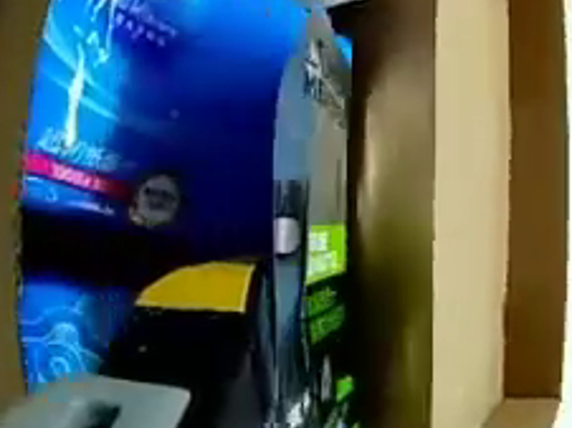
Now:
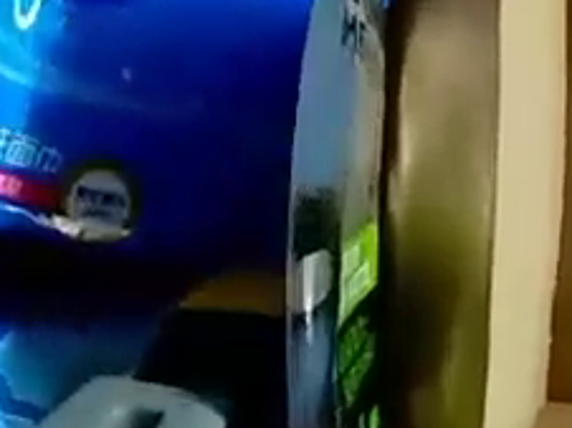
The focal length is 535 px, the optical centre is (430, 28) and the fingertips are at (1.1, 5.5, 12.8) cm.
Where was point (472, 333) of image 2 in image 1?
[424, 317]
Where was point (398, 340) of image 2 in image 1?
[373, 324]
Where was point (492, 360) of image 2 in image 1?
[436, 352]
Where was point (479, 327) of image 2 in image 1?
[427, 323]
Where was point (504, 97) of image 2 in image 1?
[444, 132]
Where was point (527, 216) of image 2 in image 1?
[470, 237]
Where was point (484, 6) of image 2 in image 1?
[427, 62]
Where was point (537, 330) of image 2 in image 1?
[490, 331]
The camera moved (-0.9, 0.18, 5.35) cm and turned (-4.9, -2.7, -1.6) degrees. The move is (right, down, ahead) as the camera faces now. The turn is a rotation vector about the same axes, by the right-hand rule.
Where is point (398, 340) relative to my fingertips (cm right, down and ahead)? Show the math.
In image 1: (373, 324)
Lens distortion: large, but it has little effect on this depth
Without the rotation = (373, 324) rotated by (4.9, 2.7, 1.6) degrees = (393, 264)
Parallax in y = 264 - 340 = -76 px
Pixels from centre = 264 - 28 = 236 px
Depth = (focal length * move down - pixels from centre * move ahead) / parallax = (535 * 0.18 - 236 * 5.35) / (-76) = (96.3 - 1262.6) / (-76) = -1166.3 / (-76) = 15.3 cm
Right of the camera ~ -1.0 cm
Down from the camera ~ 10.2 cm
From the fingertips = (right, down, depth) - fingertips = (-1.0, 10.2, 15.3) - (1.1, 5.5, 12.8) = (-2.1, 4.7, 2.5) cm
Between the fingers? no
